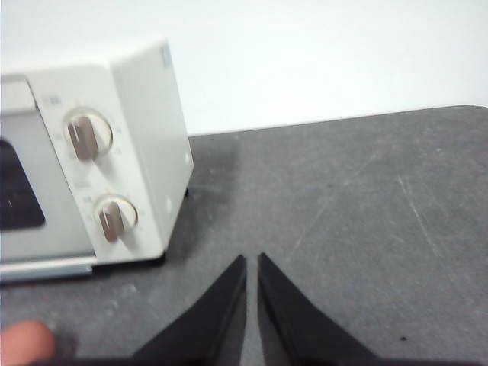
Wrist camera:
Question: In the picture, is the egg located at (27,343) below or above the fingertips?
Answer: Below

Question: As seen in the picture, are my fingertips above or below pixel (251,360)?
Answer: Above

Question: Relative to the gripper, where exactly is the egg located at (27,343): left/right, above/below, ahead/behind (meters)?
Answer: Left: 0.159m, then down: 0.123m, then forward: 0.081m

